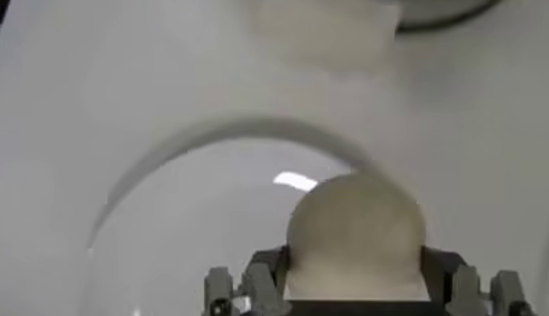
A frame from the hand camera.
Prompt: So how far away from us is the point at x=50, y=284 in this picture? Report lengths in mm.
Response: 434

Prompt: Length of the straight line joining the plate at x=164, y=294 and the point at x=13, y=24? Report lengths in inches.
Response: 11.0

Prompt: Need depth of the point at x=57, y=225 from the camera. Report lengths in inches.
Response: 17.1

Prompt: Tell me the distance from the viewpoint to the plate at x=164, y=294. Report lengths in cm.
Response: 43.4

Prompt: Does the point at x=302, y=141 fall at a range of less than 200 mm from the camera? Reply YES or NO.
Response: NO

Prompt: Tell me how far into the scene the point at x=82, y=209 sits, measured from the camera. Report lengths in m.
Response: 0.436

